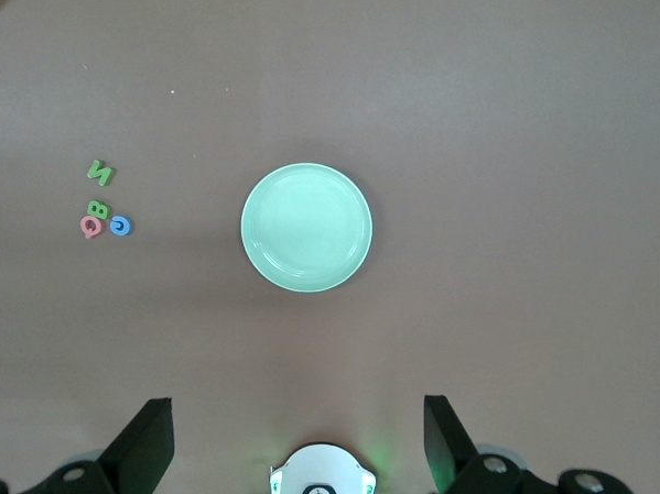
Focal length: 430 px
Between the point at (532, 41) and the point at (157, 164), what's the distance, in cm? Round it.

Approximately 58 cm.

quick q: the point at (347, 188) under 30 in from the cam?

Yep

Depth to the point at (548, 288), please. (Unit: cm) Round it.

Roughly 68 cm from the viewpoint.

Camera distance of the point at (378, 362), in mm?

I'd say 712 mm.

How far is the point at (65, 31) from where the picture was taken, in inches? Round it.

Somewhere near 24 in.

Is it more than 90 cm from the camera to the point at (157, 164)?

Nope

